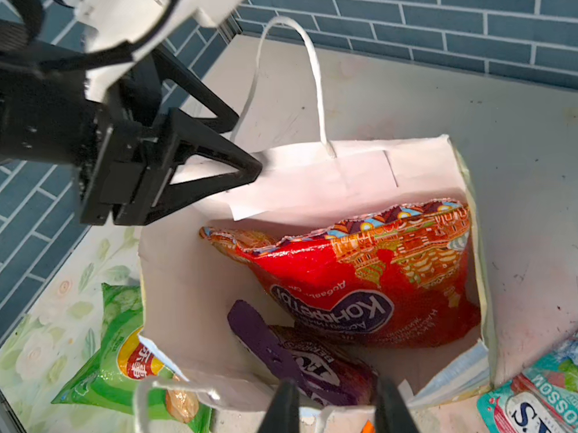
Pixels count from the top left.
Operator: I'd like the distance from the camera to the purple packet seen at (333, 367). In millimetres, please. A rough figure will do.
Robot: About 343 mm.
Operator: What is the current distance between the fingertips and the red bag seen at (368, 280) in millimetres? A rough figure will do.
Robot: About 228 mm.
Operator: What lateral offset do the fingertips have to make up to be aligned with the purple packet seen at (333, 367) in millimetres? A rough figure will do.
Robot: Right: 6 mm.
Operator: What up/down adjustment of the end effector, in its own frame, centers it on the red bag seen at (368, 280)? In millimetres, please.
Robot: Down: 128 mm.
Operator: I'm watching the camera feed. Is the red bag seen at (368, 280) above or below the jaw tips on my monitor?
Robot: Above.
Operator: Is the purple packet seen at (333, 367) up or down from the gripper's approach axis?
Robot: Down.
